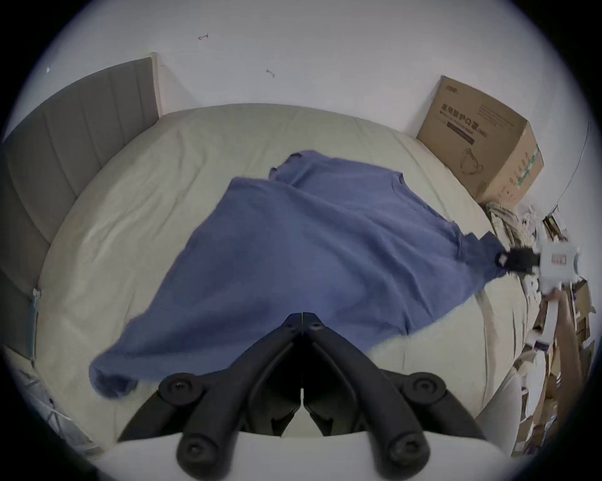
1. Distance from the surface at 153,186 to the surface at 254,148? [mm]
242 mm
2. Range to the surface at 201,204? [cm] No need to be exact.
26 cm
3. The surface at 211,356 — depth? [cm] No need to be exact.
14 cm
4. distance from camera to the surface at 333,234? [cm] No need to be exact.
25 cm
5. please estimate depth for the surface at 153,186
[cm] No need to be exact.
27 cm
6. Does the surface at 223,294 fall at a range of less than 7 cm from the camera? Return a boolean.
false
